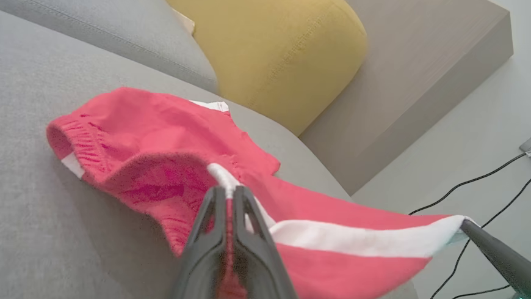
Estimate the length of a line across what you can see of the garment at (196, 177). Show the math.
Actual size ≈ 24.9 cm
Opposite edges: (65, 115), (410, 278)
Size in the image = √((410 − 65)² + (278 − 115)²) = 382 px
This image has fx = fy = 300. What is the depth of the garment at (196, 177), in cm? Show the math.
Distance = focal length × actual size ÷ size in the image = 300 × 24.9 ÷ 382 = 19.6 cm
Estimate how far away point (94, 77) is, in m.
0.317
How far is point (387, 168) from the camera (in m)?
1.061
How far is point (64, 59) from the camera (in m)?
0.310
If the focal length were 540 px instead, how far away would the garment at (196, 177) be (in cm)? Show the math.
Distance = focal length × actual size ÷ size in the image = 540 × 24.9 ÷ 382 = 35.2 cm
